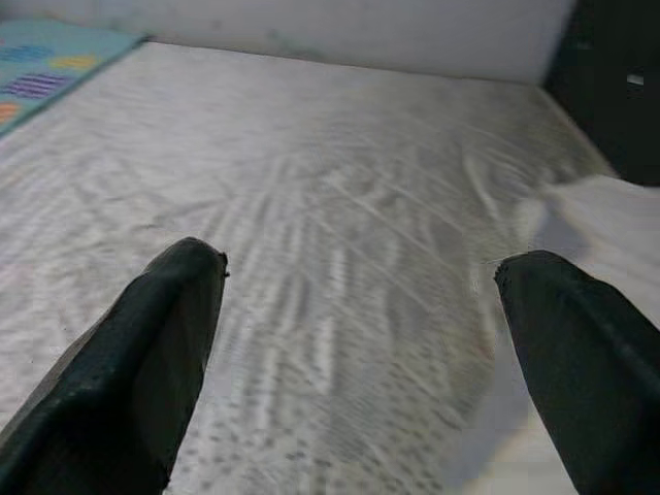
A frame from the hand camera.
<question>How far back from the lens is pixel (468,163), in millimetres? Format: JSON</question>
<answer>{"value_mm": 847}</answer>
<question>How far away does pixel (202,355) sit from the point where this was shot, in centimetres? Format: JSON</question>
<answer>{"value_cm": 8.7}</answer>
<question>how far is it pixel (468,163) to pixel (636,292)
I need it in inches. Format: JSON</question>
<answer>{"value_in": 19.6}</answer>
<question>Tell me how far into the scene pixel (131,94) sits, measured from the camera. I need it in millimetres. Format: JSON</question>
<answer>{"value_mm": 963}</answer>
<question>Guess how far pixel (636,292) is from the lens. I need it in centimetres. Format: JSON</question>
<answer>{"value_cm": 39.3}</answer>
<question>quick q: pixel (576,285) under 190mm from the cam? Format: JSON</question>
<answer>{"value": true}</answer>
